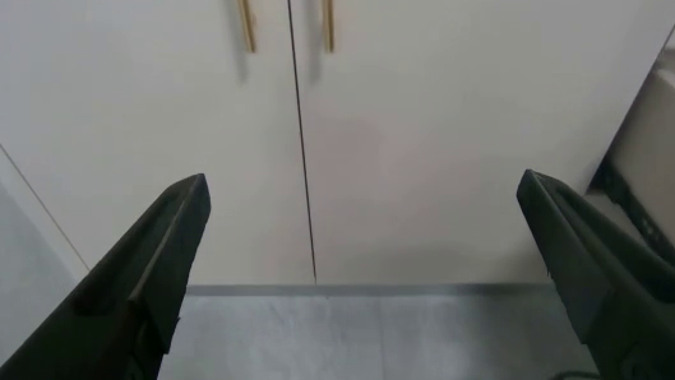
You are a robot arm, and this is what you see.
Query: Between the white cabinet doors at (x=311, y=111) and the point at (x=534, y=286), which is nearer the lens?
Result: I'd say the white cabinet doors at (x=311, y=111).
Query: The point at (x=368, y=226) is how far from the camera (cm)?
Result: Estimated at 59.3 cm.
Query: Compute the norm of the vector from the white cabinet doors at (x=311, y=111) to the point at (x=368, y=226). Report lengths in cm.
Result: Roughly 20.1 cm.
Query: please estimate depth for the point at (x=508, y=342)
Report lengths in cm.
Result: 72.1 cm from the camera.
